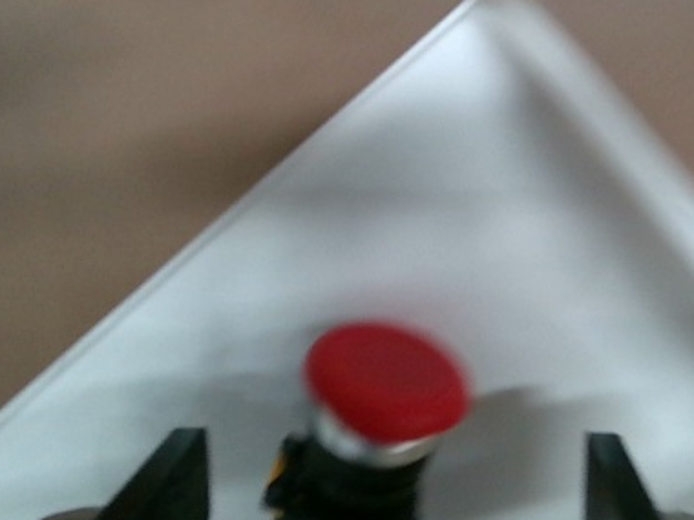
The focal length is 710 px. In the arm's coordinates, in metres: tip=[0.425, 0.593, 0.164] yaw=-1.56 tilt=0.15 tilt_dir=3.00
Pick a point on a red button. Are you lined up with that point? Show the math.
Red button: pixel (388, 389)
Going straight down, the gripper lands at: (424, 290)
Error right in the image ≈ -0.007 m
Error up in the image ≈ -0.005 m
Image right, in the arm's axes = (cos(yaw), sin(yaw)) = (cos(-1.56), sin(-1.56)) = (0.011, -1.000)
Image up, in the arm's axes = (-sin(yaw), cos(yaw)) = (1.000, 0.011)
Move = error right * image right + error up * image up = -0.007 * (0.011, -1.000) + (-0.005) * (1.000, 0.011) = (-0.005, 0.007) m
Goal = tip + move = (0.425, 0.593) + (-0.005, 0.007) = (0.420, 0.600) m
Length of the move = sqrt((-0.005)^2 + 0.007^2) = 0.009 m
Lined up (within 0.02 m)? 0.009 < 0.02, so yes
